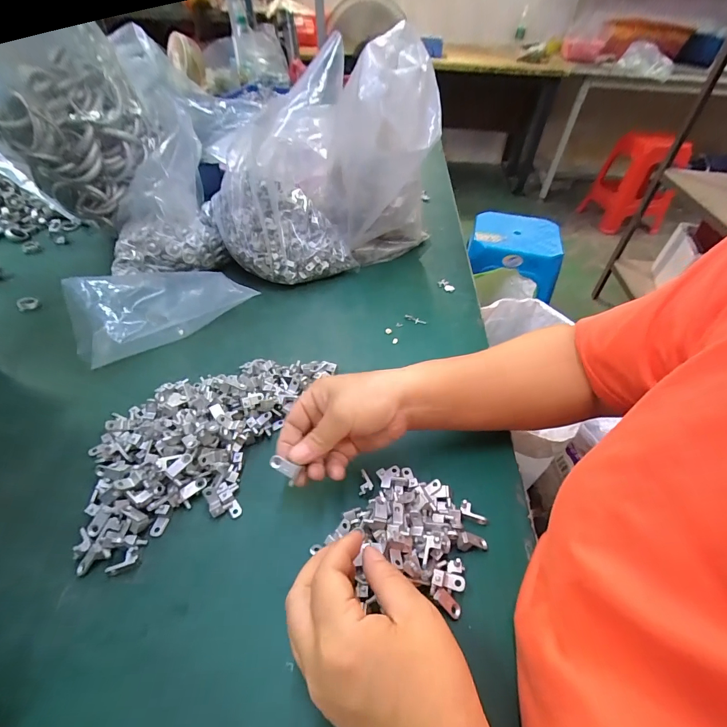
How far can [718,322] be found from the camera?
18.5 centimetres

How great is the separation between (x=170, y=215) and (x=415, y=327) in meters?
0.39

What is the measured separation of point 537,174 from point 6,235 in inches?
96.28

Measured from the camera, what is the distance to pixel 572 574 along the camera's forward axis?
0.19 meters

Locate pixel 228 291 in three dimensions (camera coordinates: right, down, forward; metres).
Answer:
(-0.169, -0.089, 0.463)

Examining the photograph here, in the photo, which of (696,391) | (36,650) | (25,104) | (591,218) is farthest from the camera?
(591,218)

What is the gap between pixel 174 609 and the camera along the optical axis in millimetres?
260

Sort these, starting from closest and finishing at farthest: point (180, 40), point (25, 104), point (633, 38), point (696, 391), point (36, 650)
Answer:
point (696, 391)
point (36, 650)
point (25, 104)
point (180, 40)
point (633, 38)

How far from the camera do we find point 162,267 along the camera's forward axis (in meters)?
0.52

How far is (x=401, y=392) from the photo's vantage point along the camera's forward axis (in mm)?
289

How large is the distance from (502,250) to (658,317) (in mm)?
979

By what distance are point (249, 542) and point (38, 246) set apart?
0.65 m

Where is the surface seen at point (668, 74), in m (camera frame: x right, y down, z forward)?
(1.359, -1.282, 1.628)

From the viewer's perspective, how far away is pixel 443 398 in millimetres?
299

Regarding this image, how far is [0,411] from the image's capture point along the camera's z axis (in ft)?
1.29

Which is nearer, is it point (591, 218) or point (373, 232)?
point (373, 232)

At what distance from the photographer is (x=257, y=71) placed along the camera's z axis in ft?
4.77

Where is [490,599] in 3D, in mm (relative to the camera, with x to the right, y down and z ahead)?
(94, 175, 261)

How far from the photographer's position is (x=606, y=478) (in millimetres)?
198

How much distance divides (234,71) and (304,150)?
1.46 metres

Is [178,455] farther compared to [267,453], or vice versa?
[267,453]

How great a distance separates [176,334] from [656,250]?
245.7 cm
